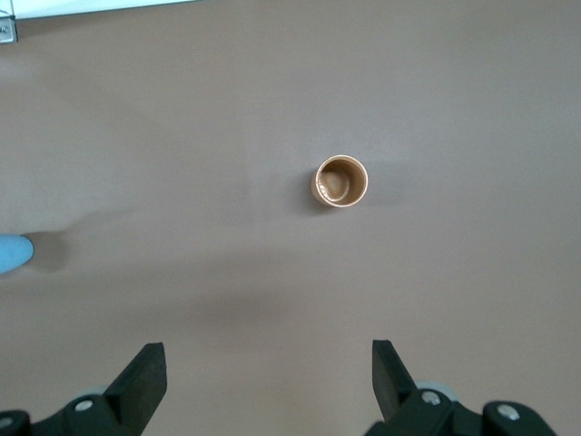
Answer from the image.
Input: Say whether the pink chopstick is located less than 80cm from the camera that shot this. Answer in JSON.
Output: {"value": null}
Input: Point to the wooden cup, then give the depth in centimeters. Answer in JSON.
Output: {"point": [342, 180], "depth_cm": 65.1}
Input: If I'm looking through this camera, how far away is the spot at (553, 340) (centimeters)? Answer in JSON.
Output: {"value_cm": 68.3}
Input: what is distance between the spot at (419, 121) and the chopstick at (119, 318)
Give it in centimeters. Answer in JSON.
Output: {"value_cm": null}
Input: So how far away from us is the spot at (45, 40) in this picture (centimeters)? Answer in JSON.
Output: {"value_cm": 65.8}
